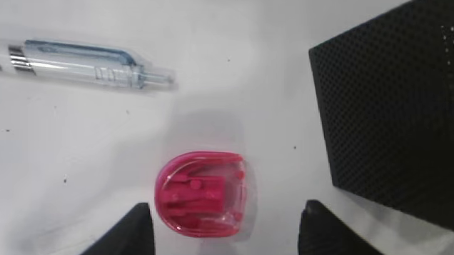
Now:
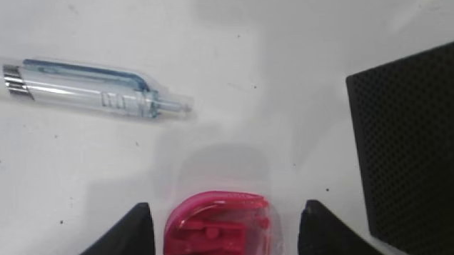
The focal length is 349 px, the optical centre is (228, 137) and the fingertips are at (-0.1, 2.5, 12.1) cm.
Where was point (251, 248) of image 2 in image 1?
[229, 197]
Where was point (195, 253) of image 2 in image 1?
[181, 201]
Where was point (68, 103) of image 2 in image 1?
[65, 77]
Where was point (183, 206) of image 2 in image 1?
[170, 164]
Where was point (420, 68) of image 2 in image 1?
[367, 34]
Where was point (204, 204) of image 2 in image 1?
[188, 160]
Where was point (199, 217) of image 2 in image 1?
[184, 172]
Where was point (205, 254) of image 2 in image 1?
[190, 202]
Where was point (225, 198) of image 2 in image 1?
[205, 155]
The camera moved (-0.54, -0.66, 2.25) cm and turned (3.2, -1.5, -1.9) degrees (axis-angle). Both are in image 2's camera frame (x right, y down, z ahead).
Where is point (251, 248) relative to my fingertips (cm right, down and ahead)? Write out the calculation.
Same point in image 1: (229, 197)
Lens distortion: small
Without the rotation = (229, 197) rotated by (-3.2, 1.5, 1.9) degrees = (236, 217)
Parallax in y = 217 - 248 = -31 px
Pixels from centre = 217 - 137 = 80 px
Depth = (focal length * move down - pixels from centre * move ahead) / parallax = (349 * (-0.66) - 80 * 2.25) / (-31) = (-230.34 - 180) / (-31) = -410.34 / (-31) = 13.2 cm
Right of the camera = (x - centre x) * depth / focal length = (251 - 228) * 13.2 / 349 = 0.9 cm
Down from the camera = (y - centre y) * depth / focal length = (248 - 137) * 13.2 / 349 = 4.2 cm
From the fingertips = (right, down, depth) - fingertips = (0.9, 4.2, 13.2) - (-0.1, 2.5, 12.1) = (1.0, 1.7, 1.1) cm
Would the fingertips close on that exact spot? no
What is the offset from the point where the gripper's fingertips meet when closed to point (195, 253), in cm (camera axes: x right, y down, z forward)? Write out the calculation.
Same point in image 1: (181, 201)
Lens distortion: small
Without the rotation = (181, 201) rotated by (-3.2, 1.5, 1.9) degrees = (187, 220)
Parallax in y = 220 - 253 = -33 px
Pixels from centre = 220 - 137 = 83 px
Depth = (focal length * move down - pixels from centre * move ahead) / parallax = (349 * (-0.66) - 83 * 2.25) / (-33) = (-230.34 - 186.75) / (-33) = -417.09 / (-33) = 12.6 cm
Right of the camera = (x - centre x) * depth / focal length = (195 - 228) * 12.6 / 349 = -1.2 cm
Down from the camera = (y - centre y) * depth / focal length = (253 - 137) * 12.6 / 349 = 4.2 cm
From the fingertips = (right, down, depth) - fingertips = (-1.2, 4.2, 12.6) - (-0.1, 2.5, 12.1) = (-1.1, 1.7, 0.5) cm
Would the fingertips close on that exact spot? maybe
